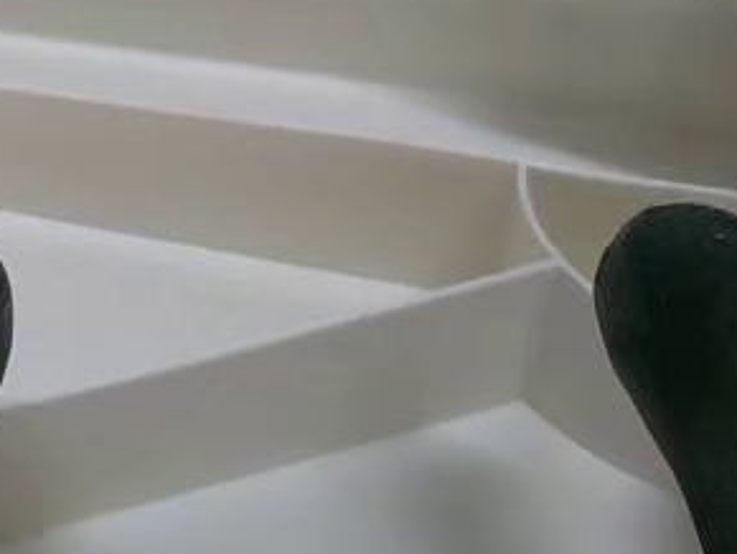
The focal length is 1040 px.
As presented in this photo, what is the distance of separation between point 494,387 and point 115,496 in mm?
55

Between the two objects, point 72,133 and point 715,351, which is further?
point 72,133

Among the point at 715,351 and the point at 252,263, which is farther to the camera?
the point at 252,263

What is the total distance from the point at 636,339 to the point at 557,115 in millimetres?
105

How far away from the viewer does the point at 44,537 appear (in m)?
0.138

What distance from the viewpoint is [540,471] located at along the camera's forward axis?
0.145 m

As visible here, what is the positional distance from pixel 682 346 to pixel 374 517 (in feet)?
0.204

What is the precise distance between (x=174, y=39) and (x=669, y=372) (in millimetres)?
136

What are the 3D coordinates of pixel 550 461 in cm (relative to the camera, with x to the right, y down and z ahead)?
(2.4, 2.5, 14.6)

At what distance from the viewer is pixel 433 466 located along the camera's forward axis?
0.477 feet

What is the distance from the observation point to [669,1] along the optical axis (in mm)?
178

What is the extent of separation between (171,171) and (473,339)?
0.067 meters

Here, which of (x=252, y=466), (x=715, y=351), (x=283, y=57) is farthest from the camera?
(x=283, y=57)

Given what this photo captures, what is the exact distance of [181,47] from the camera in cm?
20.0

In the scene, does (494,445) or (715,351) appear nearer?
(715,351)

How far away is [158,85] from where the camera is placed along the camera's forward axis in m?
0.191

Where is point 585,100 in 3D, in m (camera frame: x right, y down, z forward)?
(0.039, -0.033, 0.194)

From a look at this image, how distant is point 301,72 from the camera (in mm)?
199

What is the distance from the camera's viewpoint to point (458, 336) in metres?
0.143

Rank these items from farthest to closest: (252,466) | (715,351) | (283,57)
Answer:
(283,57), (252,466), (715,351)

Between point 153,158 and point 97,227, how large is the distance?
20mm

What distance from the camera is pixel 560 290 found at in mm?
141

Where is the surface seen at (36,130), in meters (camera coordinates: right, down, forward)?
(-0.061, -0.027, 0.183)
